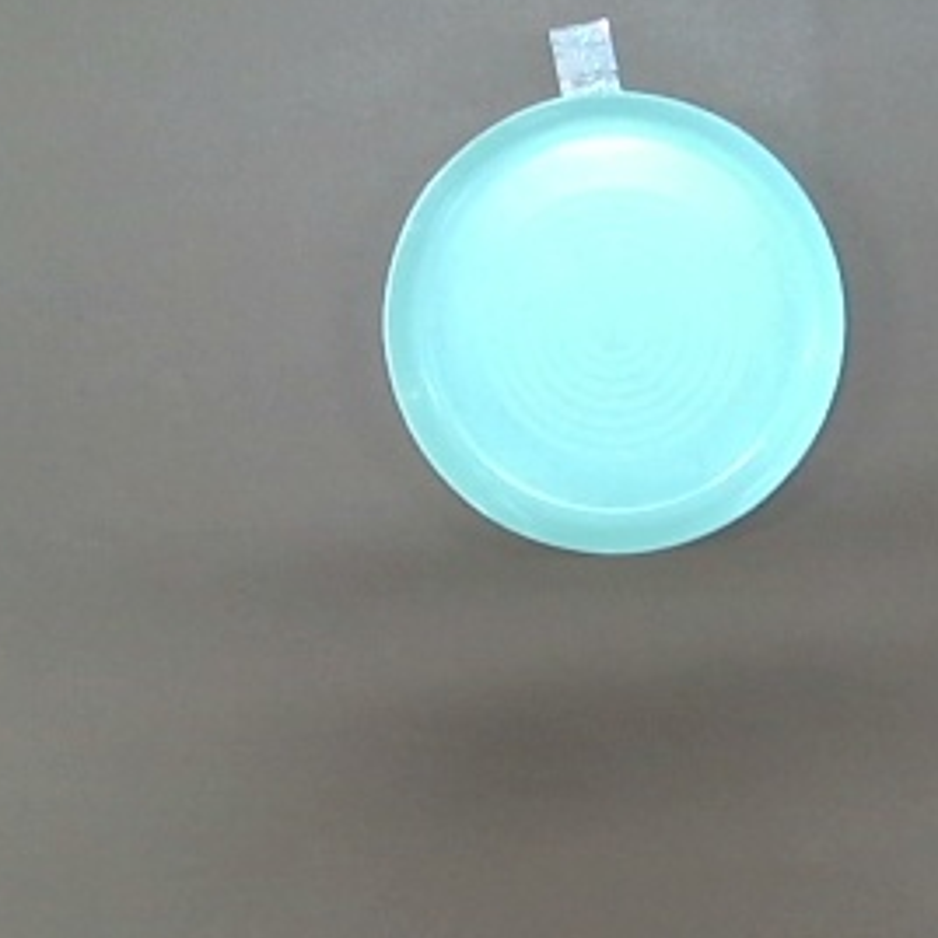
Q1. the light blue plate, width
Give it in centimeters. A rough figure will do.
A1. 18 centimeters.

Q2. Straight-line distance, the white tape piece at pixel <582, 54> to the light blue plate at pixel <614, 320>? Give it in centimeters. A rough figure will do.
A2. 11 centimeters.

